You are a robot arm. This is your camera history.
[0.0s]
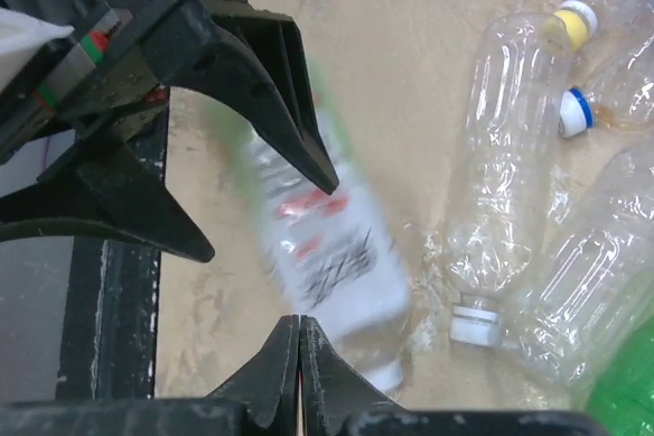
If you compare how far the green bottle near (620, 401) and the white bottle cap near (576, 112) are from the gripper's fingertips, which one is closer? green bottle
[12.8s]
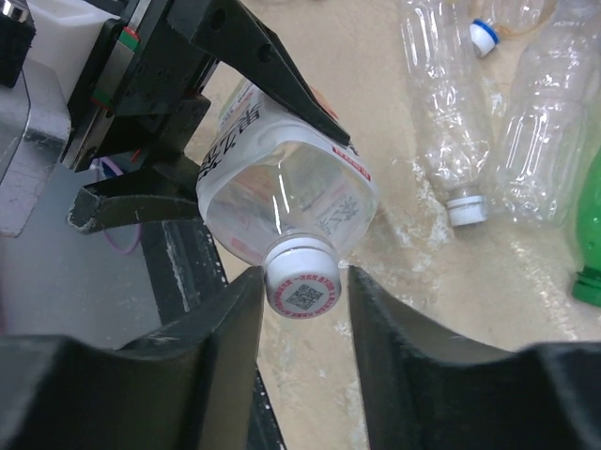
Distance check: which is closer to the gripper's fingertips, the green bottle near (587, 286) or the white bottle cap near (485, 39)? green bottle
